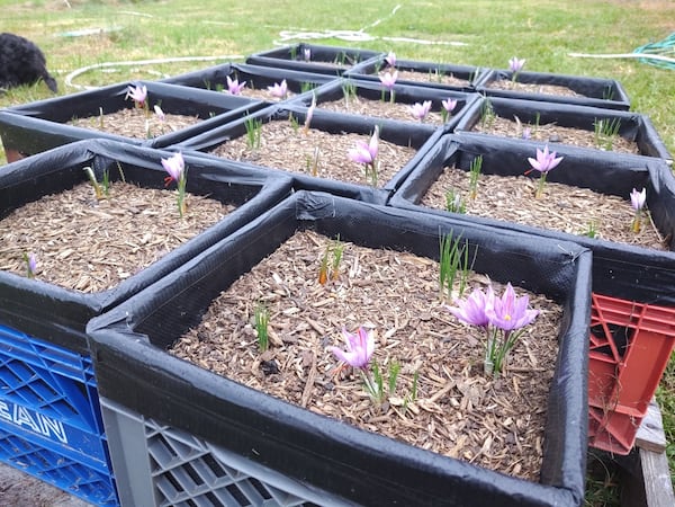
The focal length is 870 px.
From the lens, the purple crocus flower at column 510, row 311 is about 760 millimetres away.
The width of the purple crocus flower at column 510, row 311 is 46 millimetres.
